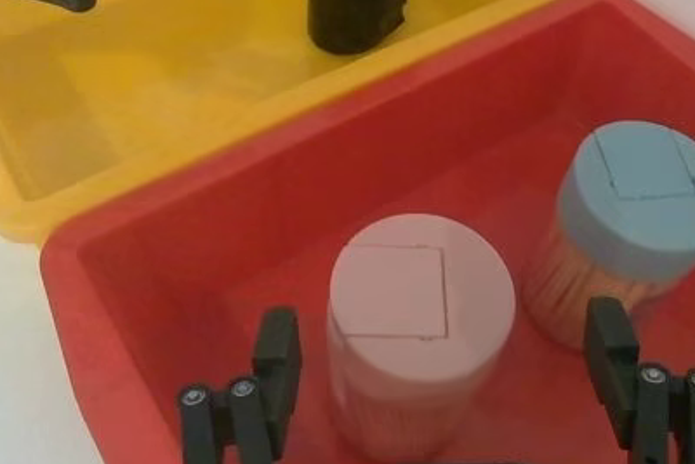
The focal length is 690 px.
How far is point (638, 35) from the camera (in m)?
0.275
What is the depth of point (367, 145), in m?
0.246
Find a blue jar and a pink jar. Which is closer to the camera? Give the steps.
Blue jar: pixel (645, 192), depth ~ 19.9 cm
Pink jar: pixel (419, 298), depth ~ 17.4 cm
Depths: 17.4 < 19.9
Answer: pink jar
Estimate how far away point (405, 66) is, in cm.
24.6
